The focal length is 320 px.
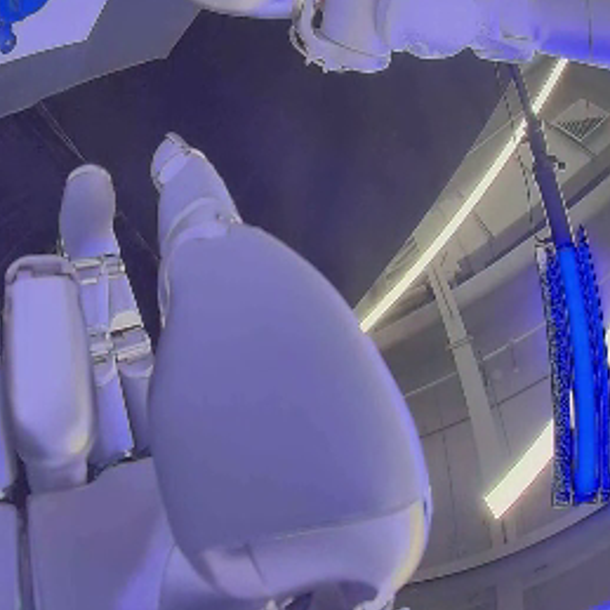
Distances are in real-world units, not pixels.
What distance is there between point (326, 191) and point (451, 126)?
516 millimetres

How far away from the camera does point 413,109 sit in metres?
1.028

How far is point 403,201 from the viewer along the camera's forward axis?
120.6cm

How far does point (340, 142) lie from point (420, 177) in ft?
1.132

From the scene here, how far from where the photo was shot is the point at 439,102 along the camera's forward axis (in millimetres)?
1027

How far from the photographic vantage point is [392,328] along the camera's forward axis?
311.4 cm

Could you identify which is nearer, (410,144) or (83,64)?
(83,64)

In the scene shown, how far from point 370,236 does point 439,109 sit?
0.457 m

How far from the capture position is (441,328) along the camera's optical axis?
2.664m

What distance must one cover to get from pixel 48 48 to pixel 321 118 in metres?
0.873

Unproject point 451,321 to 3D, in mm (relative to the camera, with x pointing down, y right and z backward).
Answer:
(111, 1096, -2345)

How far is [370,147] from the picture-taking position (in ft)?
3.505

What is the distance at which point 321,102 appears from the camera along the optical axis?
940 millimetres

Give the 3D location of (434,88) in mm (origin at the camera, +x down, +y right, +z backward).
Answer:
(-568, 489, -1000)

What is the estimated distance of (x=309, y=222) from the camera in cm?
117.3

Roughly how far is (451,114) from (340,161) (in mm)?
447

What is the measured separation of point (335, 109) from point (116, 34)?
0.766m

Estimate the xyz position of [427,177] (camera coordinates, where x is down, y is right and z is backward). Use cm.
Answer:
(-36.5, 48.4, -117.2)

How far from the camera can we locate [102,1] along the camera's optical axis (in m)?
0.231

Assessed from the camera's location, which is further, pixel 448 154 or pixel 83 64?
pixel 448 154
